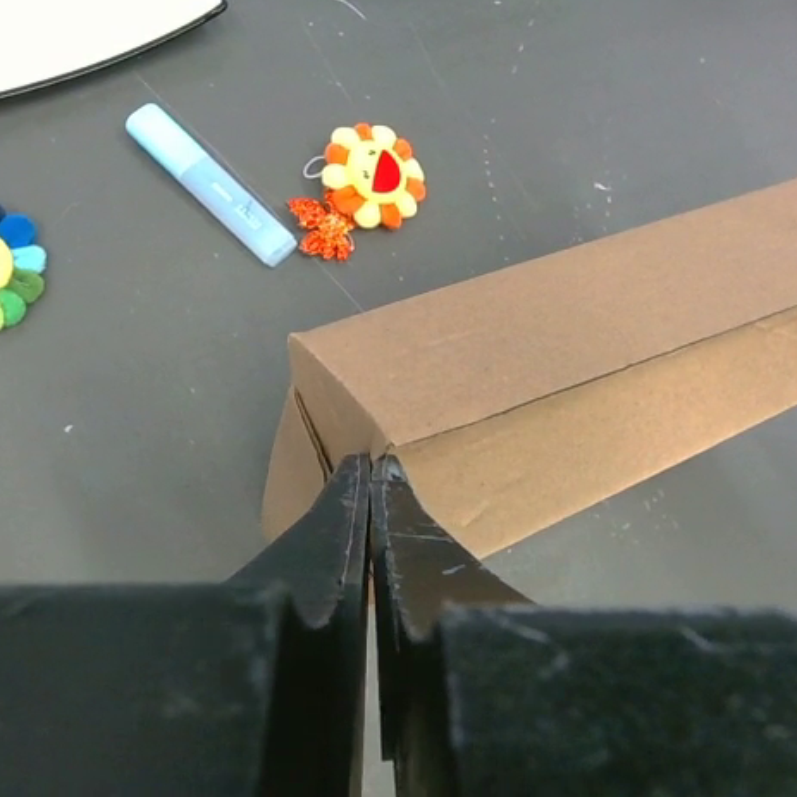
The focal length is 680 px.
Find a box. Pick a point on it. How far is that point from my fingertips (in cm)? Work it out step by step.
Where the fingertips would meet: at (371, 472), depth: about 14.9 cm
Box: at (532, 388), depth: about 15.9 cm
Ahead = object depth - fingertip depth = 15.9 - 14.9 = 1.0 cm
Right of the fingertips: about 3.8 cm
Down from the fingertips: about -1.8 cm
Total distance = sqrt(ahead^2 + right^2 + down^2) = sqrt(1.0^2 + 3.8^2 + (-1.8)^2) = 4.3 cm
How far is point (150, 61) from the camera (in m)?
0.411
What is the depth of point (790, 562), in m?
0.405
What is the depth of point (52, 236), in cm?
36.2
